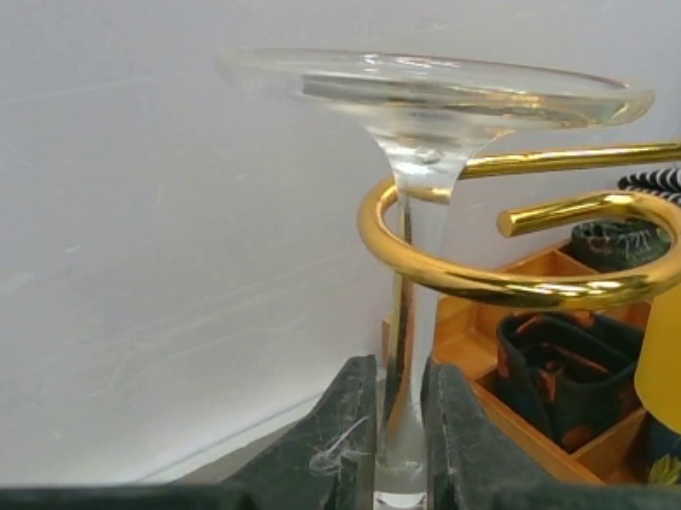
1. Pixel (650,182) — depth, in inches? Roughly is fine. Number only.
23
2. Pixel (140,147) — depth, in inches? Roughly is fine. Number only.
14
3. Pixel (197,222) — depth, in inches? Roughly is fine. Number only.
16
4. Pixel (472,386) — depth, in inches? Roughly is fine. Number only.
16
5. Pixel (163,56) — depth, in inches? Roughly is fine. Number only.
14
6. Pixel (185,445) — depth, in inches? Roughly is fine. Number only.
18
